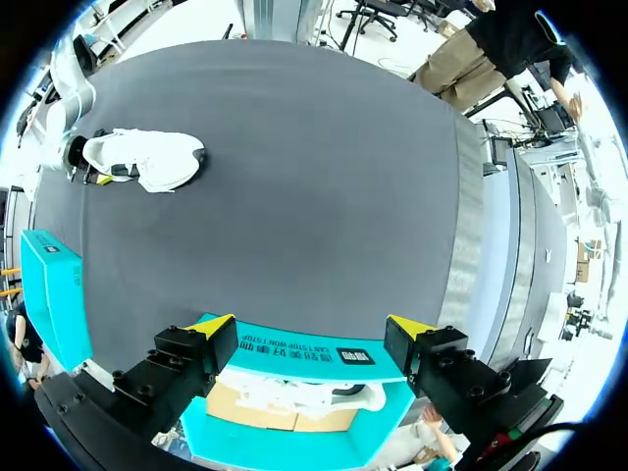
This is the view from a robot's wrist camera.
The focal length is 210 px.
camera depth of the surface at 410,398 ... 24cm
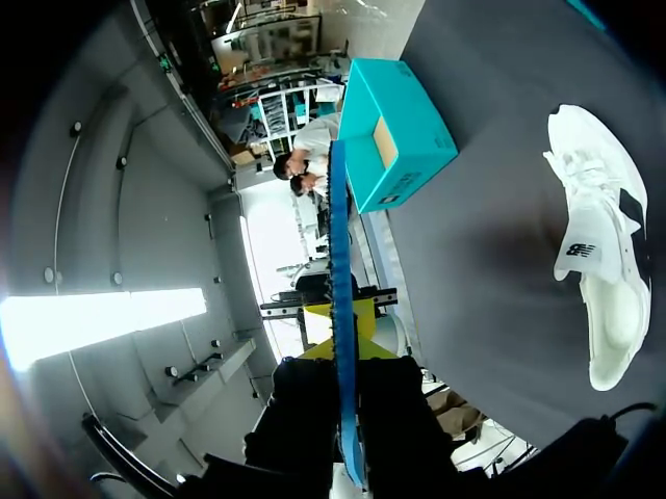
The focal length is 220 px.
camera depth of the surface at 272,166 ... 455cm
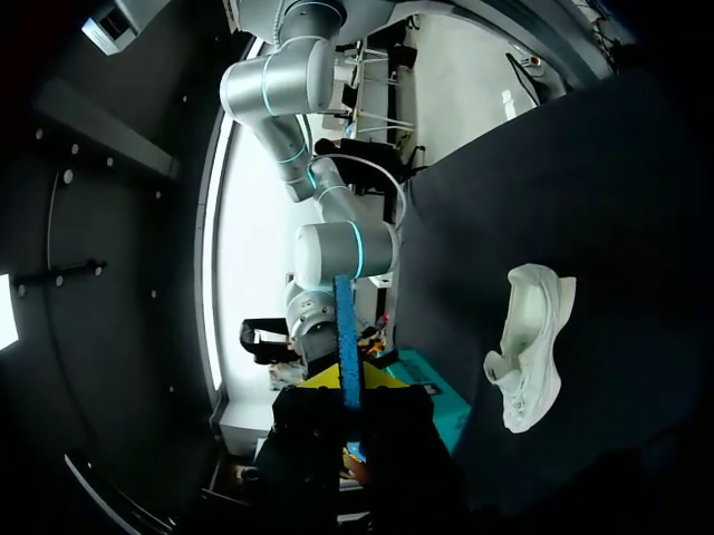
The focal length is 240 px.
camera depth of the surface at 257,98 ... 26cm
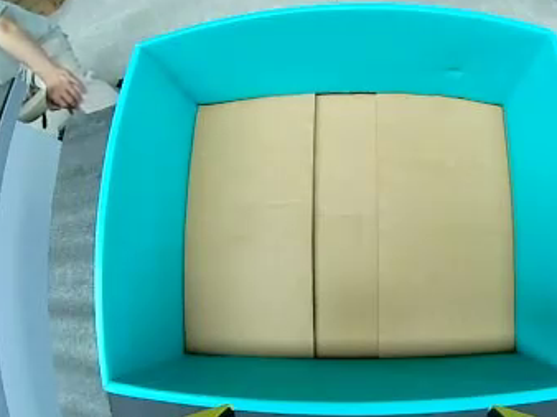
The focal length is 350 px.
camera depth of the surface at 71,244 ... 44cm
